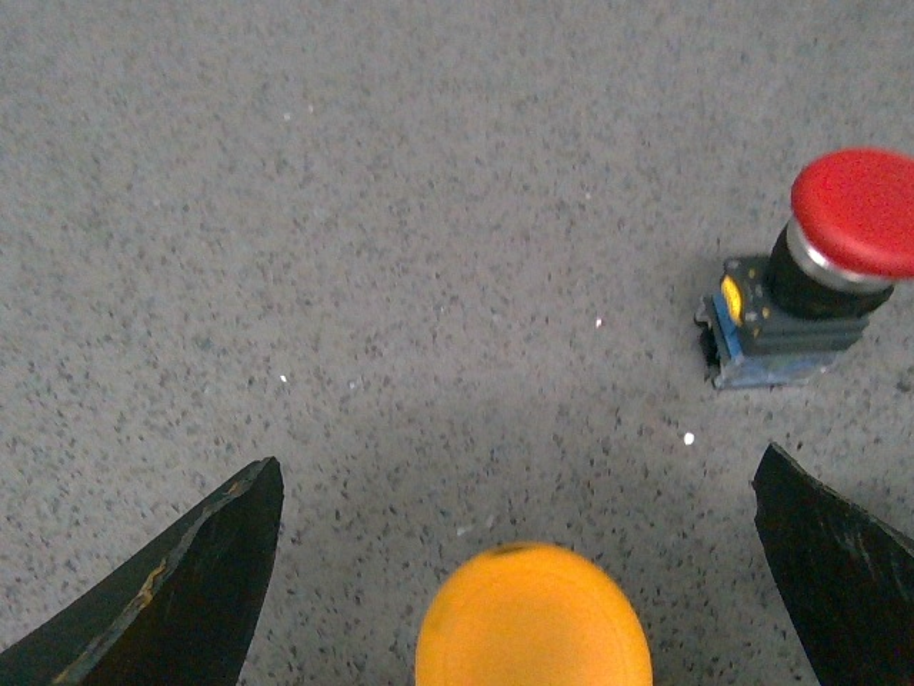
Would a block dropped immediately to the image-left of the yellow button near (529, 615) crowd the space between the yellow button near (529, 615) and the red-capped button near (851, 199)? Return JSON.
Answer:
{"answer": "no"}
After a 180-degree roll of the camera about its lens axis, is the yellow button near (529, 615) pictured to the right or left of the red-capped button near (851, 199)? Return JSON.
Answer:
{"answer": "right"}
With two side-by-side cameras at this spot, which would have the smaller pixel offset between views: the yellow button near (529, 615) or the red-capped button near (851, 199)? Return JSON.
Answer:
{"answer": "the red-capped button"}
